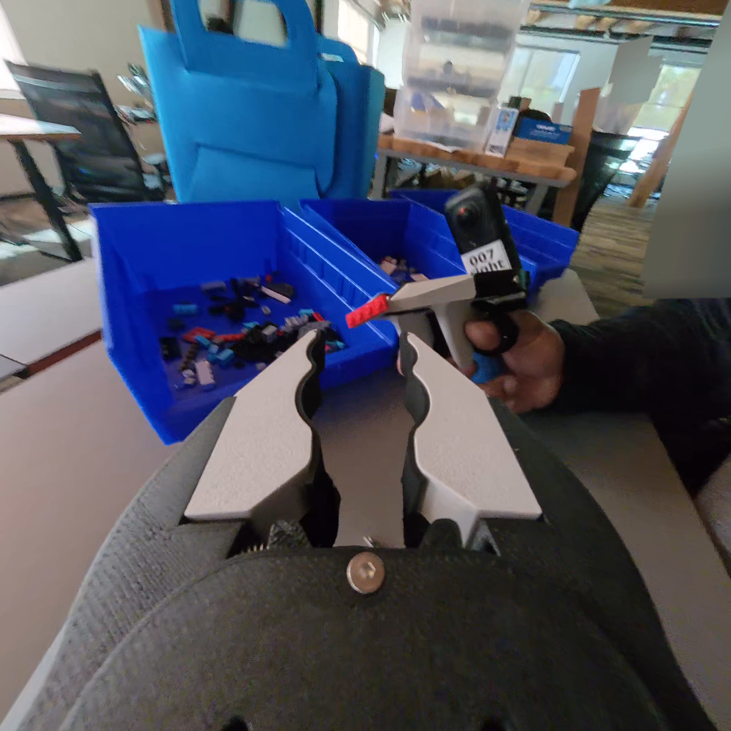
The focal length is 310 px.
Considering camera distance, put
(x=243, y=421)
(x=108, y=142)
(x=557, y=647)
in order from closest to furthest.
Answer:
(x=557, y=647)
(x=243, y=421)
(x=108, y=142)

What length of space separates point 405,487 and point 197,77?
0.58 meters

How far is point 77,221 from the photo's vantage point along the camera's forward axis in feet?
8.55

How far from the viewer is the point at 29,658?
0.15 meters

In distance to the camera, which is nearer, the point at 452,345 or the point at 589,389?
the point at 452,345

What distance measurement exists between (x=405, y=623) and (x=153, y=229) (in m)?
0.46

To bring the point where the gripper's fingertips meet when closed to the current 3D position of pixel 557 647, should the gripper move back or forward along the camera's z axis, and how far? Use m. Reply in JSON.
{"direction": "back", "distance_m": 0.110}

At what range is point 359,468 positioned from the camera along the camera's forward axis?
0.25m

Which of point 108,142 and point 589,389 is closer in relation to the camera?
point 589,389

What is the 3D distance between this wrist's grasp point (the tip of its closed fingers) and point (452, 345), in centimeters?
7.1

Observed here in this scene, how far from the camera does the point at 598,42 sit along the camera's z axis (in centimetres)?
458.6

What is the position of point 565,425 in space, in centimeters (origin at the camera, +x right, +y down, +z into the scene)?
(20.6, 6.2, 31.7)

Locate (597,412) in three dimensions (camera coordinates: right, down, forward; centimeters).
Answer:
(25.0, 5.1, 33.0)

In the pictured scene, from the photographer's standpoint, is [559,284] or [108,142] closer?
[559,284]

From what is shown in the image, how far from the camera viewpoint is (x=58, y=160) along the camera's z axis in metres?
1.88

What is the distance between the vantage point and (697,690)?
0.17 metres

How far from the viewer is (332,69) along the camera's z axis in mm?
399

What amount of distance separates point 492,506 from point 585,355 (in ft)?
0.96

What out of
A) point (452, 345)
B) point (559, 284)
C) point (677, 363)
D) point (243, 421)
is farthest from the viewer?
point (559, 284)

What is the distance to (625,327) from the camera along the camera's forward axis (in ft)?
1.01

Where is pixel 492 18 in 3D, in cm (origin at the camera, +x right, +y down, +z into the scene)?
(47.7, -130.6, 115.6)

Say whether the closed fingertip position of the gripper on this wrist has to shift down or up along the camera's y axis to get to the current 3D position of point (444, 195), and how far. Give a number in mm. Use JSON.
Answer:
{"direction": "up", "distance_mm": 352}

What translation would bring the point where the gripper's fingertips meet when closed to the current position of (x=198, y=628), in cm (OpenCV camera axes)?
(-2.4, 5.4, -10.8)

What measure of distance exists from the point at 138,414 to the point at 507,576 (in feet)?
1.00

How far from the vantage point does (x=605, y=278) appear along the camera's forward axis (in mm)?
2990

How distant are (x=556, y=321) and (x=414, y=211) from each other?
1.148 ft

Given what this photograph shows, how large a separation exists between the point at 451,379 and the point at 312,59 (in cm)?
49.3
